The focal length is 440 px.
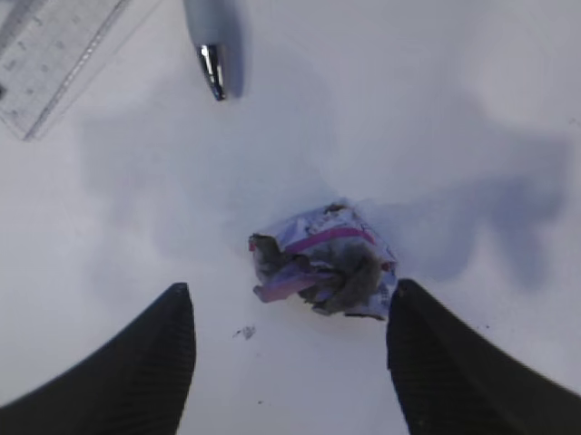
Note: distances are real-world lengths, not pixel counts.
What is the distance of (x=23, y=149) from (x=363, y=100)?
117 millimetres

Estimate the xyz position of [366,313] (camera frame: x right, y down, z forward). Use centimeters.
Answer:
(2.2, 3.3, 13.1)

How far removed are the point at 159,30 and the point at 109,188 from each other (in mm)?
55

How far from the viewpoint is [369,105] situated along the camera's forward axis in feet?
0.447

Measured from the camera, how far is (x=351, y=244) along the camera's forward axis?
0.125 metres

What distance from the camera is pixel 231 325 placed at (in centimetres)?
16.0

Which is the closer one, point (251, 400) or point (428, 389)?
point (428, 389)

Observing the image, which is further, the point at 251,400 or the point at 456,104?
the point at 251,400

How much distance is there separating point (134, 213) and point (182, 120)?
0.037 metres

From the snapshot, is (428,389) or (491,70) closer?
(428,389)

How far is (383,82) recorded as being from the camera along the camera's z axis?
134 millimetres

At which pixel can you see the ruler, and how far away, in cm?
(56, 56), 14.4 cm

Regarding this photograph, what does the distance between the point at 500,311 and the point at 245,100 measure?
10.7cm

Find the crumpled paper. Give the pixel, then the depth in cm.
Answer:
(322, 263), 12.7 cm

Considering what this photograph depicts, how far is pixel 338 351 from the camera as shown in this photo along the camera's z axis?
0.157 metres

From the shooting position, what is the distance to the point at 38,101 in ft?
0.489

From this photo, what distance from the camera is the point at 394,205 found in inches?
5.59

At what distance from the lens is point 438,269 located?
145 millimetres

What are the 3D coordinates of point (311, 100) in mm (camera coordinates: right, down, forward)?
(6, -31, 138)
